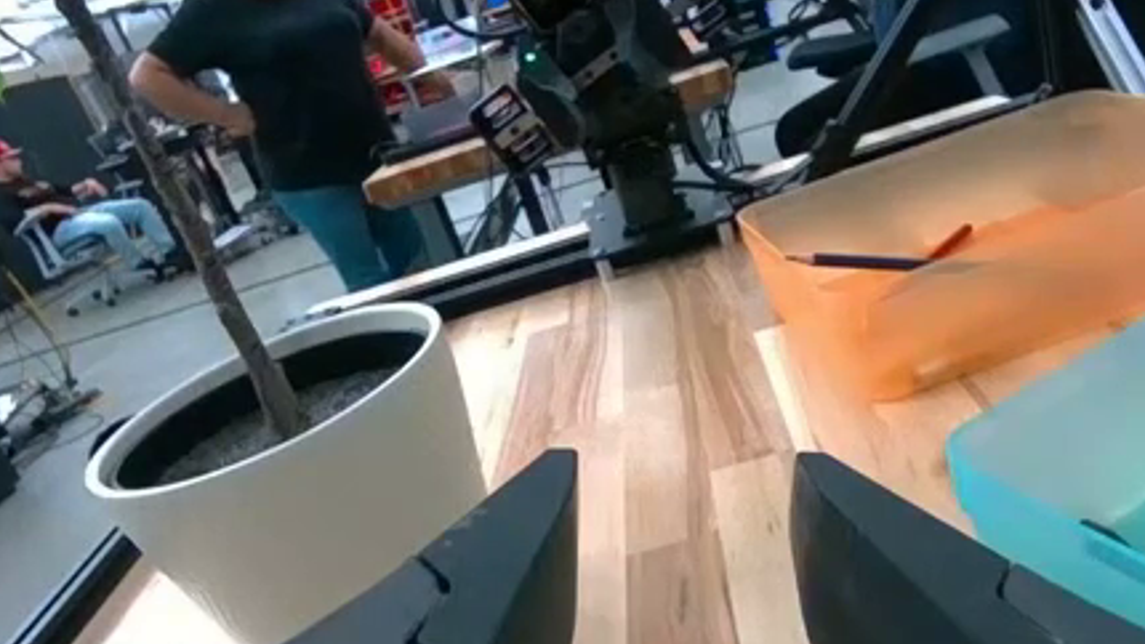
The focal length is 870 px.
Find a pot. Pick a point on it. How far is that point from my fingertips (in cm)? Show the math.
Where the fingertips would meet: pixel (701, 495), depth ≈ 11.0 cm
Pot: pixel (275, 536), depth ≈ 27.3 cm
Forward = object depth - fingertip depth = 27.3 - 11.0 = 16.3 cm
Right of the fingertips ≈ -12.0 cm
Down from the fingertips ≈ 4.2 cm
Straight-line distance = √(forward² + right² + down²) = √(16.3² + (-12.0)² + 4.2²) = 20.7 cm
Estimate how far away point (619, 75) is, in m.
0.660
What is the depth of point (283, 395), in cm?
32.1
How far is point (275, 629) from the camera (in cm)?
29.5
